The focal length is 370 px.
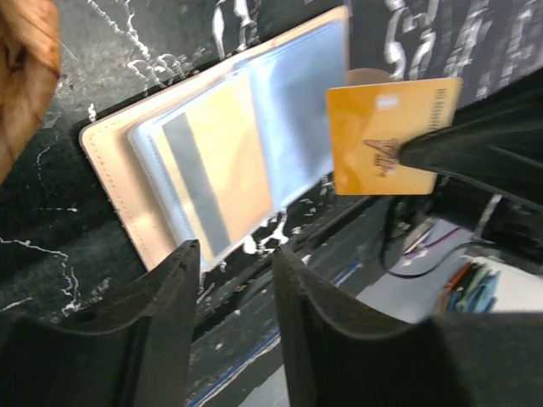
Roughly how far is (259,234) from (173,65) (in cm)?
12.6

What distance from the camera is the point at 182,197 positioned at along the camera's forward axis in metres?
0.171

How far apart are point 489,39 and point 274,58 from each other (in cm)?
30.7

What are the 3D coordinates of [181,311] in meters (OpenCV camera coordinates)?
(-0.026, 0.031, 0.103)

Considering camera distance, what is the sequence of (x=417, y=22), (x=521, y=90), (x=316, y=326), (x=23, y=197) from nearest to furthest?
(x=316, y=326) < (x=23, y=197) < (x=521, y=90) < (x=417, y=22)

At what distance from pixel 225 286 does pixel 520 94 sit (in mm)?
187

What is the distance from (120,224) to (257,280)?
5.20 inches

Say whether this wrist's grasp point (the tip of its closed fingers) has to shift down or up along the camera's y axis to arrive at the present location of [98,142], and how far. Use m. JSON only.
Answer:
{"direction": "up", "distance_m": 0.043}

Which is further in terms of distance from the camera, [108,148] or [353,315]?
[108,148]

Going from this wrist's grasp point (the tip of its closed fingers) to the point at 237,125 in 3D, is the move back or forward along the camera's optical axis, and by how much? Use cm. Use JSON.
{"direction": "forward", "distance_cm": 2.9}

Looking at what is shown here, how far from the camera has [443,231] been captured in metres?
0.554

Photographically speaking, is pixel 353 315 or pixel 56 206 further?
pixel 56 206

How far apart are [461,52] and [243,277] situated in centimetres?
28.3

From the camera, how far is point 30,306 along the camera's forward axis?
0.147 m

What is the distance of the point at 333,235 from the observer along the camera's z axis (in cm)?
32.5

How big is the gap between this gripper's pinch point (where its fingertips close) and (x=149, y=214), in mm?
46

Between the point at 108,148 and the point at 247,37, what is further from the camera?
the point at 247,37

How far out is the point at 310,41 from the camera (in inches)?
7.54

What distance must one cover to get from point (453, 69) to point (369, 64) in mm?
145

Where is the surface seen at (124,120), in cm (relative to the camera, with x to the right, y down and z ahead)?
(-5.8, -3.3, 14.1)

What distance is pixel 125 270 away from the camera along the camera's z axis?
0.176m

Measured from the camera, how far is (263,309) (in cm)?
29.5

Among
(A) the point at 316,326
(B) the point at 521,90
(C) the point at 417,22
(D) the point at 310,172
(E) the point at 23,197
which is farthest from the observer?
(C) the point at 417,22

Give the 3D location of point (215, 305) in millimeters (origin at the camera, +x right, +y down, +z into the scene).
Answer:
(-39, 69, 246)

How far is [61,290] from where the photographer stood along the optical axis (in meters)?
0.155

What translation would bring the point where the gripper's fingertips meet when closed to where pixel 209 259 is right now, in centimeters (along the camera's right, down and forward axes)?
(-1.9, 1.2, 5.4)

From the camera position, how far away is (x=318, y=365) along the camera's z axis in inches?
2.57
